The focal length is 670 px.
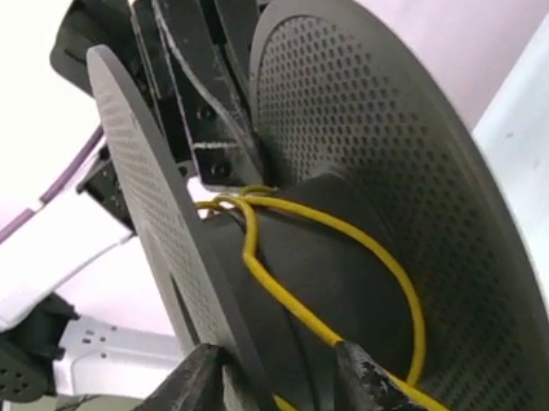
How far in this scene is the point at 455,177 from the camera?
0.509 feet

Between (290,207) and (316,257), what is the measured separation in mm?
18

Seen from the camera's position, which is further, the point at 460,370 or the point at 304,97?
the point at 304,97

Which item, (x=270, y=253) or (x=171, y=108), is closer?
(x=270, y=253)

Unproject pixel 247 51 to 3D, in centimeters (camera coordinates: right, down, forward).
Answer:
(-1.3, -7.3, 32.7)

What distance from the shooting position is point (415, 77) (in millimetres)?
157

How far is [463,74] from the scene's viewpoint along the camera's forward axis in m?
0.833

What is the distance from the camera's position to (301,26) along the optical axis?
0.668ft

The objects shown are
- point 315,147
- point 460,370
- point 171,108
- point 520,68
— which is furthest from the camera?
point 520,68

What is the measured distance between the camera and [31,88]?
0.827 metres

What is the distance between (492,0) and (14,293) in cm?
62.3

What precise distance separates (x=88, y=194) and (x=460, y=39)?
1.728 feet

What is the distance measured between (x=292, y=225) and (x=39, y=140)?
2.371 ft

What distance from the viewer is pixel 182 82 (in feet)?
1.133

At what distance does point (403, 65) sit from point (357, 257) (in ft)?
0.195

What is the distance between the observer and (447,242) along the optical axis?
16.7 cm

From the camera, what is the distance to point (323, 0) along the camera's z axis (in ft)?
0.612

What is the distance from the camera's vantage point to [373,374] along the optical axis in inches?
4.52

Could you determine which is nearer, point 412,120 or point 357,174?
point 412,120

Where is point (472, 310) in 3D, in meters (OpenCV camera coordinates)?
(0.051, 0.027, 0.167)

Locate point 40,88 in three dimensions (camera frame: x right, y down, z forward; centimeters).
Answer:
(-28.4, -14.1, 82.7)

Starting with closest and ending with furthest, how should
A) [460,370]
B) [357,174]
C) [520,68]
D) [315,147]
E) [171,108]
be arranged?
[460,370]
[357,174]
[315,147]
[171,108]
[520,68]

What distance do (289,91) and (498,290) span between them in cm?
10.7
